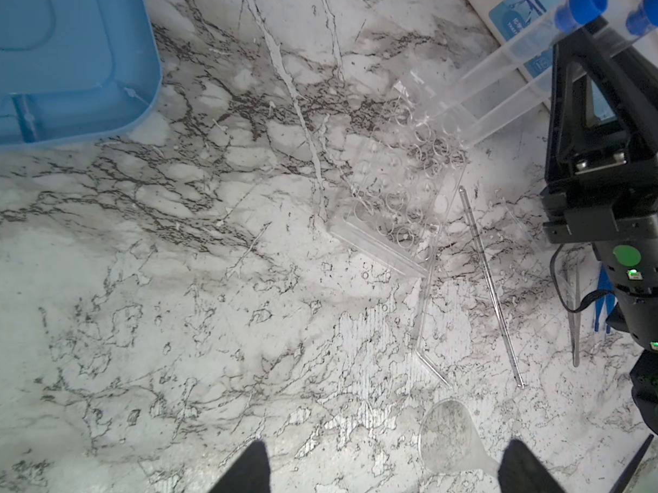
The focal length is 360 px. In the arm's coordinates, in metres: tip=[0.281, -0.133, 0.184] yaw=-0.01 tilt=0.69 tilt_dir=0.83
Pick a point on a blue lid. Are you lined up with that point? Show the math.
Blue lid: at (2, 44)
Where the gripper would land if it went straight down: (254, 342)
Gap right in the picture ≈ -0.126 m
Gap up in the picture ≈ 0.158 m
Picture right, in the arm's axes = (cos(yaw), sin(yaw)) = (cos(-0.01), sin(-0.01)) = (1.000, -0.010)
Picture up, in the arm's axes = (-sin(yaw), cos(yaw)) = (0.010, 1.000)
Move = gap right · picture right + gap up · picture up = -0.126 · (1.000, -0.010) + 0.158 · (0.010, 1.000) = (-0.124, 0.159) m
Goal = tip + move = (0.281, -0.133) + (-0.124, 0.159) = (0.157, 0.026) m
Length of the move = √((-0.124)² + 0.159²) = 0.202 m
Lined up (within 0.02 m)? 0.202 ≥ 0.02, so no
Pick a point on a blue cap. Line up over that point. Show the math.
Blue cap: at (585, 6)
Where the gripper would land if it went straight down: (254, 342)
Gap right in the picture ≈ 0.119 m
Gap up in the picture ≈ 0.162 m
Picture right, in the arm's axes = (cos(yaw), sin(yaw)) = (cos(-0.01), sin(-0.01)) = (1.000, -0.010)
Picture up, in the arm's axes = (-sin(yaw), cos(yaw)) = (0.010, 1.000)
Move = gap right · picture right + gap up · picture up = 0.119 · (1.000, -0.010) + 0.162 · (0.010, 1.000) = (0.121, 0.161) m
Goal = tip + move = (0.281, -0.133) + (0.121, 0.161) = (0.402, 0.028) m
Length of the move = √(0.121² + 0.161²) = 0.201 m
Lined up already (within 0.02 m)? 0.201 ≥ 0.02, so no
